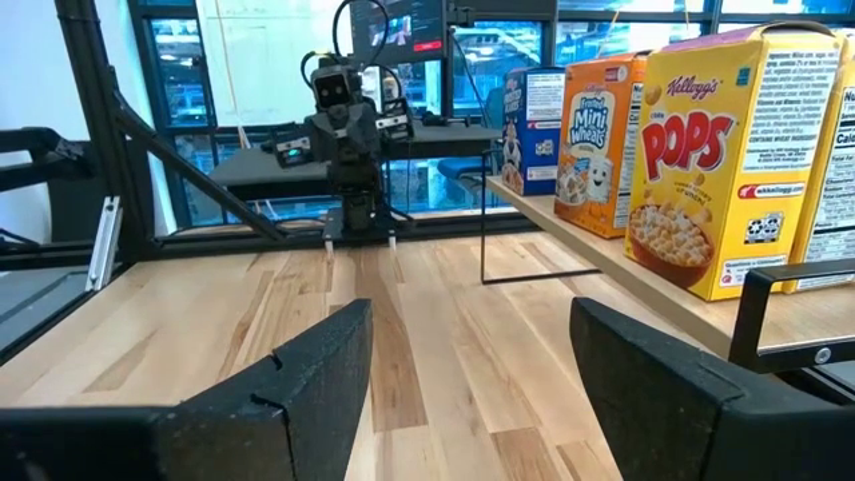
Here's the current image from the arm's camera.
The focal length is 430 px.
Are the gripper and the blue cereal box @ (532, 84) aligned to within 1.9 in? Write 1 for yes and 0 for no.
0
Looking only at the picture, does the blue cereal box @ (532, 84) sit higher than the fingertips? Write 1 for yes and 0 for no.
1.
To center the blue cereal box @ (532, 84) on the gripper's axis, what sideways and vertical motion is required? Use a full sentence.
The alignment correction needed for the blue cereal box @ (532, 84) in the gripper's frame is 0.078 m right and 0.051 m up.
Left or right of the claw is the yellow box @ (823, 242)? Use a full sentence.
To bring the tool in line with the yellow box @ (823, 242), nudge it right.
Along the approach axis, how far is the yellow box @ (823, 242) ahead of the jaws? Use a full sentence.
The approach-axis offset between the TCP and the yellow box @ (823, 242) is 0.089 m.
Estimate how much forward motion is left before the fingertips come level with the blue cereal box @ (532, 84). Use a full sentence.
The fingertips would draw level with the blue cereal box @ (532, 84) after a forward move of 0.331 m.
